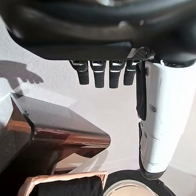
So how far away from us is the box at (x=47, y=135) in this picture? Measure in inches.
The depth is 12.0 inches.
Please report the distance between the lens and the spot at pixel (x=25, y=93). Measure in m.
I'd estimate 0.627 meters.
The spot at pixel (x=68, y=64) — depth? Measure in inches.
About 29.8 inches.
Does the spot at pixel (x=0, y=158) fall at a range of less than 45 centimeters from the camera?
no
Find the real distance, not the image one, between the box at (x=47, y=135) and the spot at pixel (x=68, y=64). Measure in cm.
Around 52.7 centimeters, point to point.
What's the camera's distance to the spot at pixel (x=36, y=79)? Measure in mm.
Approximately 651 millimeters.
